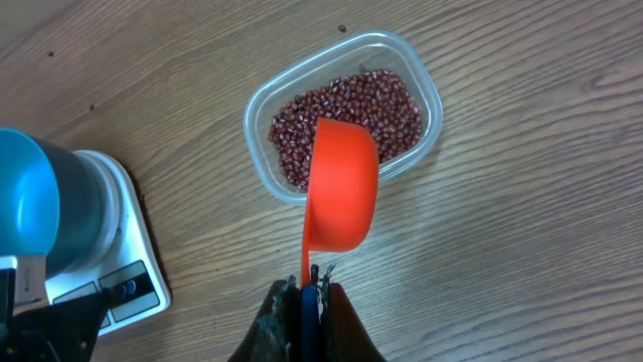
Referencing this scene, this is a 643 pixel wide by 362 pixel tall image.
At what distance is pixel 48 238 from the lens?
1.234 feet

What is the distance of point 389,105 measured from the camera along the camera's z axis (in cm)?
29.7

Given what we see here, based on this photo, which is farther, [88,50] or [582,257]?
[88,50]

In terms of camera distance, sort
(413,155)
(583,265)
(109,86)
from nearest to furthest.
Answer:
(413,155) → (583,265) → (109,86)

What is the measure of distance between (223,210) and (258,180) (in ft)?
0.174

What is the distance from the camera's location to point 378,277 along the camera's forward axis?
320mm

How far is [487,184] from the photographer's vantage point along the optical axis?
303mm

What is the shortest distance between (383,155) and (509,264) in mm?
150

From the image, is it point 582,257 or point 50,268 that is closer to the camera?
point 582,257

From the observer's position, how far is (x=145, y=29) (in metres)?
0.412

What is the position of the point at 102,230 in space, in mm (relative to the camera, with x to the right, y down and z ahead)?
(-240, 54, 352)

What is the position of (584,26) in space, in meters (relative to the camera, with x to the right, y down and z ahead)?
(0.237, -0.139, 0.294)

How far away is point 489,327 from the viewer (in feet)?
0.964

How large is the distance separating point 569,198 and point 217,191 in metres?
0.345

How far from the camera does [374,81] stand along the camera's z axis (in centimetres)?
30.4

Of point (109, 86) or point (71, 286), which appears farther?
point (109, 86)

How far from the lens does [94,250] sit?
1.156ft

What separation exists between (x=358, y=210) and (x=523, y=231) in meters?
0.239

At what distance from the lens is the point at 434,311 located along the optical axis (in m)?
0.306

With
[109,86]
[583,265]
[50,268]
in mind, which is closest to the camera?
[583,265]

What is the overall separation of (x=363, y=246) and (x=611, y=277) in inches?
8.21

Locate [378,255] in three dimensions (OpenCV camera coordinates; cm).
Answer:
(5.6, 7.4, 32.2)

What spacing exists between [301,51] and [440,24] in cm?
14.5
